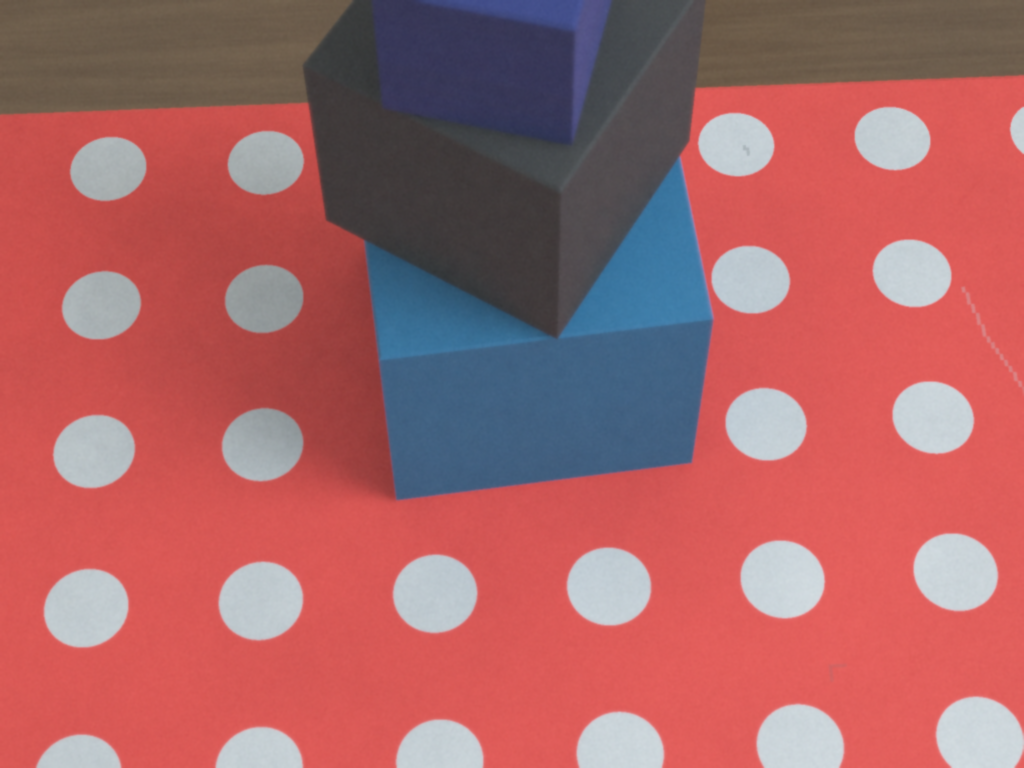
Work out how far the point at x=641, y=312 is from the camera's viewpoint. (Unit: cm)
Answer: From the look of it, the point at x=641, y=312 is 36.7 centimeters from the camera.
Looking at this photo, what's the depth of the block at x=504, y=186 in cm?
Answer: The block at x=504, y=186 appears at a camera distance of 33.2 centimeters.
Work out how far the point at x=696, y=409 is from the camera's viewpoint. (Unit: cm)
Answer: The camera depth at the point at x=696, y=409 is 39.5 centimeters.
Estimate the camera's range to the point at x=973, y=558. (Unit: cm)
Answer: The distance from the camera to the point at x=973, y=558 comes out to 40.6 centimeters.
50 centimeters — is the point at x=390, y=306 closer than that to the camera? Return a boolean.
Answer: true
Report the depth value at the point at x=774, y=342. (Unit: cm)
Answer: The camera depth at the point at x=774, y=342 is 42.7 centimeters.
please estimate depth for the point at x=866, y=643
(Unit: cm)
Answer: The distance from the camera to the point at x=866, y=643 is 39.8 centimeters.
